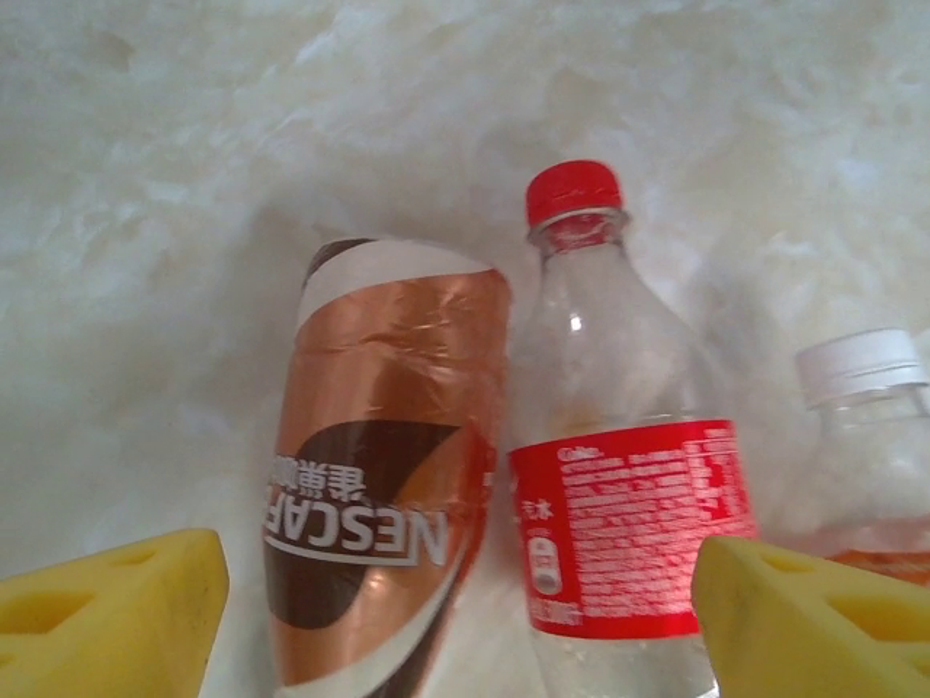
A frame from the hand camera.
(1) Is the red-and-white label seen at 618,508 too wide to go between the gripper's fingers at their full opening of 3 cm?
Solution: Yes
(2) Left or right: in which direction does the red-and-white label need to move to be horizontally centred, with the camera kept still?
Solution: Left
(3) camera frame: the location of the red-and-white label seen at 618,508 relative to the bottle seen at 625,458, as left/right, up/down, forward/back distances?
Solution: 0.2 cm left, 1.1 cm down and 0.2 cm back
